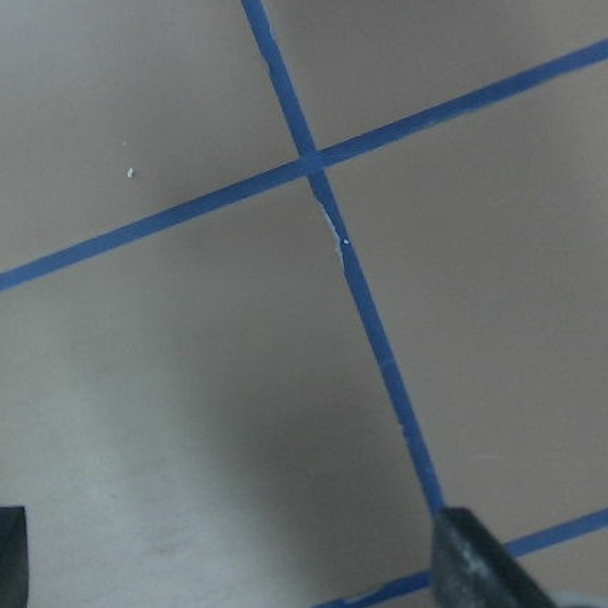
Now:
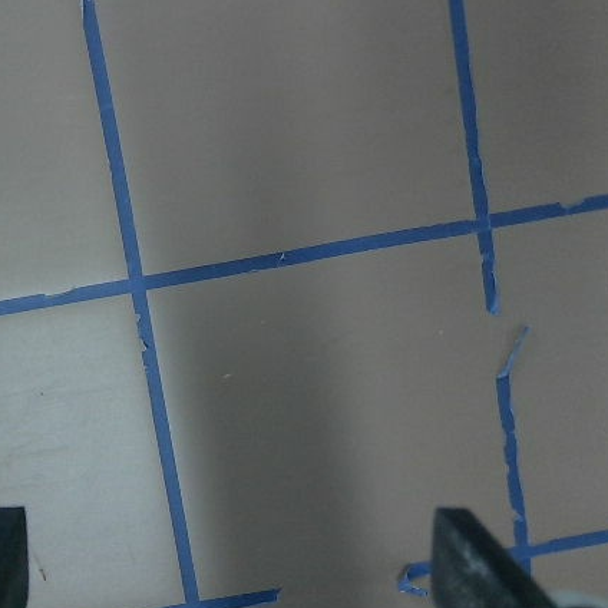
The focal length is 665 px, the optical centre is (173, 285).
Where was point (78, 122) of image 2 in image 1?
[354, 384]
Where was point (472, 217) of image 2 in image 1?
out of view
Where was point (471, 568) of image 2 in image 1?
on the gripper
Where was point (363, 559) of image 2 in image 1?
out of view
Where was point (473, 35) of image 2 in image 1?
out of view
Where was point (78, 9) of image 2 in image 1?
[331, 252]
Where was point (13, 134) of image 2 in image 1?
[278, 412]
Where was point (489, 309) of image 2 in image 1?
out of view
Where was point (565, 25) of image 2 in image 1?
out of view
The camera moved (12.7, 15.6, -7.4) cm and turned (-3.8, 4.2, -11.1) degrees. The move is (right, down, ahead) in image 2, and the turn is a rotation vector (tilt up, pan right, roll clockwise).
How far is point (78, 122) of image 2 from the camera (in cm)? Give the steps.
Match in image 1: (354, 384)
Lens distortion: small
With the camera's turn undone = (354, 384) rotated by (3.8, -4.2, 11.1) degrees = (284, 366)
Shift in y = 366 - 122 = 244 px
Pixels from centre = 366 - 285 = 81 px
Depth = (focal length * move down - pixels from centre * move ahead) / shift = (665 * 15.6 - 81 * (-7.4)) / 244 = (10374 - (-599.4)) / 244 = 10973.4 / 244 = 45.0 cm
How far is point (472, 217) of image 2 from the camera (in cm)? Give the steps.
Match in image 1: out of view, so can't triangulate
Estimated depth ~ 45.8 cm
